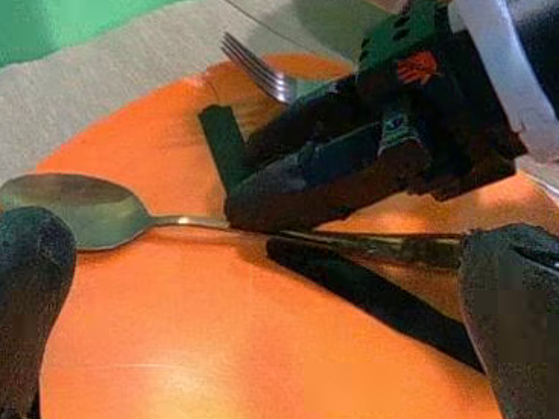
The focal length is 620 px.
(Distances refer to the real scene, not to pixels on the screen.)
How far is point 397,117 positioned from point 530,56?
0.127ft

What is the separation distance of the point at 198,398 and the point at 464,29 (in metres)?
0.13

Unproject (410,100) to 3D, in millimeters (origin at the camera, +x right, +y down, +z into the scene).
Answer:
(39, -33, 191)

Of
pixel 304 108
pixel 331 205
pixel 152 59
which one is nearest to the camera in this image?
pixel 331 205

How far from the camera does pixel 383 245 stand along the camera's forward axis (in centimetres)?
22.9

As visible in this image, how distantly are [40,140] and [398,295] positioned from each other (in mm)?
198

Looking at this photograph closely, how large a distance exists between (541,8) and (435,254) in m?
0.09

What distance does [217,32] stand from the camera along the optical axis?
0.39m

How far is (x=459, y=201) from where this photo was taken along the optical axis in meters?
0.25

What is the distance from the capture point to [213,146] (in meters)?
0.28

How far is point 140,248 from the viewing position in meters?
0.24

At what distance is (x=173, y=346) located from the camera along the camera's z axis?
208 mm

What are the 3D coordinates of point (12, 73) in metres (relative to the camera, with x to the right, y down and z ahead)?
(-0.163, -0.083, 0.363)

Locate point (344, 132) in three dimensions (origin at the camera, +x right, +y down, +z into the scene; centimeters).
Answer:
(2.3, -2.8, 22.8)

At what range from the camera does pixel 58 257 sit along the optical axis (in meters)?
0.09

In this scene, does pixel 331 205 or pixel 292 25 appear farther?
pixel 292 25

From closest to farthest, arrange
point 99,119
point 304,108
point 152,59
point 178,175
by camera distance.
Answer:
point 304,108, point 178,175, point 99,119, point 152,59

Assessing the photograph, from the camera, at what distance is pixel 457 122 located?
19.0 cm

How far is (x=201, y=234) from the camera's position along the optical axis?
0.24 metres

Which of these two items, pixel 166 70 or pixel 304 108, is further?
pixel 166 70

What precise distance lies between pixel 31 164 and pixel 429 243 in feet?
0.62

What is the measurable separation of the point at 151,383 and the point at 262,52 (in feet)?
0.74
